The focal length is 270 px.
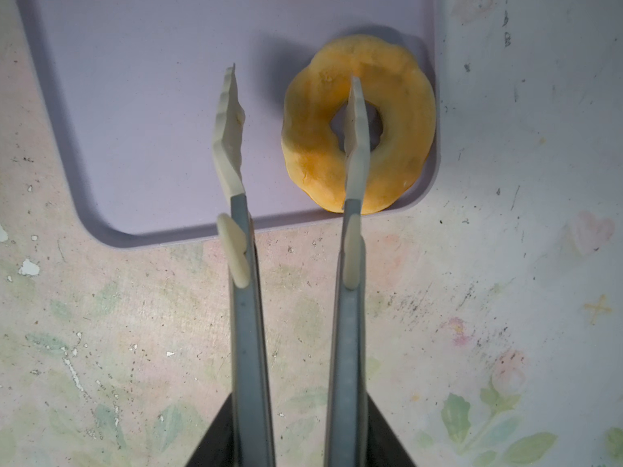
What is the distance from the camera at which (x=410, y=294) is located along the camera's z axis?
0.24 metres

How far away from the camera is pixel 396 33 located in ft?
0.67

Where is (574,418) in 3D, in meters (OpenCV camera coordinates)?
(0.255, 0.169, 0.273)

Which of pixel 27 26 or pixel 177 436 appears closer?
pixel 27 26

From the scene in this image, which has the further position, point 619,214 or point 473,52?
point 619,214

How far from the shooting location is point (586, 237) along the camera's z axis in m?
0.24

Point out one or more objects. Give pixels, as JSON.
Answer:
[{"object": "ring doughnut", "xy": [399, 120]}]

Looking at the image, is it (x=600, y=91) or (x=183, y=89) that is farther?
(x=600, y=91)

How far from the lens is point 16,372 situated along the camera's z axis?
21.8 centimetres

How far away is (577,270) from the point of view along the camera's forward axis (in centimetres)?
24.8

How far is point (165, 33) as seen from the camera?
0.617ft

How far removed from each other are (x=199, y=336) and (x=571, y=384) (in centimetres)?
34.7

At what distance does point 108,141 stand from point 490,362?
0.36 m

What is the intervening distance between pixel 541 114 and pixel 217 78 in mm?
243

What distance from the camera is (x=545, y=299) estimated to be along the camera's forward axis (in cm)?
25.0

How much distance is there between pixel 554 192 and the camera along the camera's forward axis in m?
0.23

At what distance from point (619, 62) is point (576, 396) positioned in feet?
0.88

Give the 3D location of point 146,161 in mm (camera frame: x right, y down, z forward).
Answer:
(-123, -50, 200)
